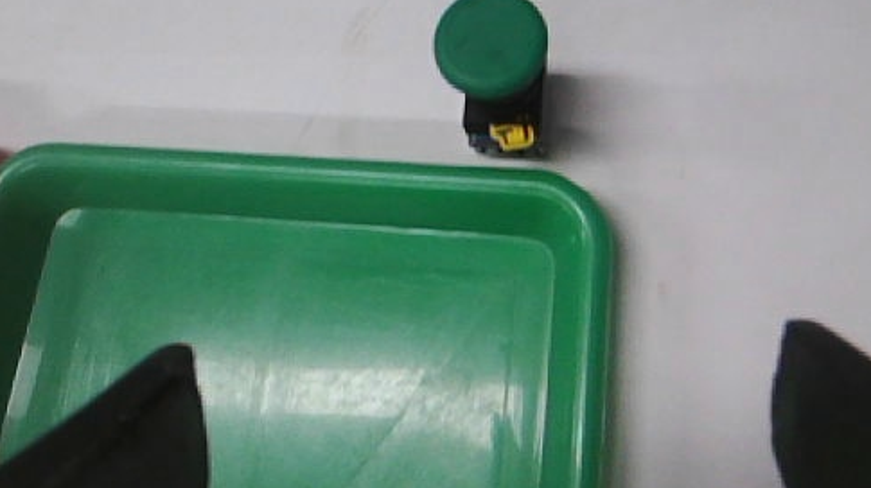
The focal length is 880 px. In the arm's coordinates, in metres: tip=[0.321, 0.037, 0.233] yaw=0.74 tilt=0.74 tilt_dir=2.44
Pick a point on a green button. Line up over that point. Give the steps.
Green button: at (491, 45)
Going straight down, the gripper lands at: (570, 462)
Offset right in the picture ≈ -0.018 m
Offset up in the picture ≈ 0.130 m
Picture right, in the arm's axes = (cos(yaw), sin(yaw)) = (cos(0.74), sin(0.74)) = (0.738, 0.674)
Picture up, in the arm's axes = (-sin(yaw), cos(yaw)) = (-0.674, 0.738)
Move = offset right · picture right + offset up · picture up = -0.018 · (0.738, 0.674) + 0.130 · (-0.674, 0.738) = (-0.101, 0.084) m
New position = tip + move = (0.321, 0.037) + (-0.101, 0.084) = (0.220, 0.121) m
Distance to move = √((-0.101)² + 0.084²) = 0.131 m
Lined up before moving (within 0.02 m)? 0.131 ≥ 0.02, so no
